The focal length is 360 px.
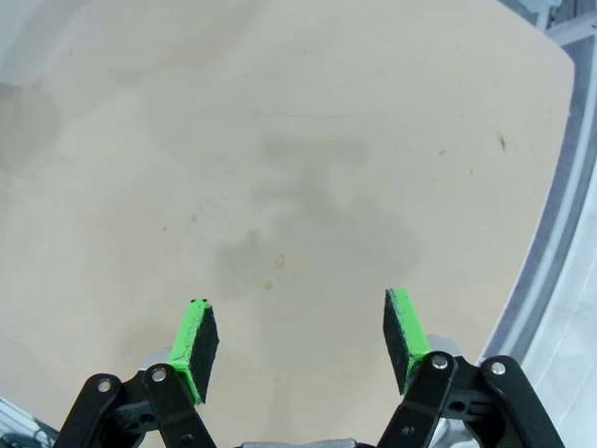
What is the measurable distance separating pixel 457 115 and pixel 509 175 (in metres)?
0.080

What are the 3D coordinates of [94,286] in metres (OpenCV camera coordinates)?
(-0.183, 0.056, 0.289)

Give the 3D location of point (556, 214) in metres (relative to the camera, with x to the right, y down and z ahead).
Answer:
(0.920, -0.033, 1.074)

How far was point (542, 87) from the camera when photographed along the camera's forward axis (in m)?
0.298

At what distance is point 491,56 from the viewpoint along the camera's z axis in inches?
11.42

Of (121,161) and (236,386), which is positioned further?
(236,386)

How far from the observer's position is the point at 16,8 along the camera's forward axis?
0.241 m

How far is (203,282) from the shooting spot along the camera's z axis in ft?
0.977

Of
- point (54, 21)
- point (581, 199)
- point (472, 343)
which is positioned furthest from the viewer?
point (581, 199)

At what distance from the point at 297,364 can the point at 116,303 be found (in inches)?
6.85

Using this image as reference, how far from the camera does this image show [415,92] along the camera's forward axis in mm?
290

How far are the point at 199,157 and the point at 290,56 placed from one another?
0.111 m

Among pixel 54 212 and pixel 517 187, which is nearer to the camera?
pixel 54 212

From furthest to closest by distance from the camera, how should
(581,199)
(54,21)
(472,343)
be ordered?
(581,199) → (472,343) → (54,21)

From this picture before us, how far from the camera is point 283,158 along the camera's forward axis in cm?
28.9

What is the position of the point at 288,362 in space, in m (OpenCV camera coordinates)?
(-0.009, 0.127, 0.316)

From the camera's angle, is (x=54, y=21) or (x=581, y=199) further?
(x=581, y=199)

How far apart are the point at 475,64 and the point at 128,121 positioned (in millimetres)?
314

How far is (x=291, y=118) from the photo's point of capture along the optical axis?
28.5cm

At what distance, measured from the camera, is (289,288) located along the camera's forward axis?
1.002 ft

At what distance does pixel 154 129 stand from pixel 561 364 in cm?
124.8

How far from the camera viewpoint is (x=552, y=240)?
1076 mm

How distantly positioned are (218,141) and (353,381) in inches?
9.87
